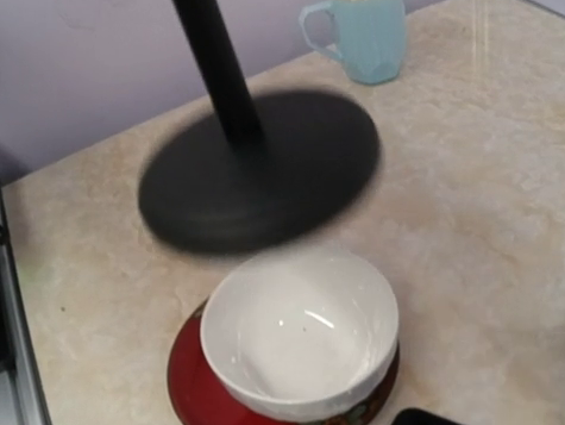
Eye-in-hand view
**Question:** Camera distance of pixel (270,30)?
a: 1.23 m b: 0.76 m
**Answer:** b

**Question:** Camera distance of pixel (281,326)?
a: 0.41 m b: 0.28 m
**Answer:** a

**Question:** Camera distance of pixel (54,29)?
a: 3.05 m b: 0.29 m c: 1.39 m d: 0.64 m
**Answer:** d

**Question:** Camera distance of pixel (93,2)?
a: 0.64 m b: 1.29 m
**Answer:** a

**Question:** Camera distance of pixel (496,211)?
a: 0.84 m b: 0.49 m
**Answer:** b

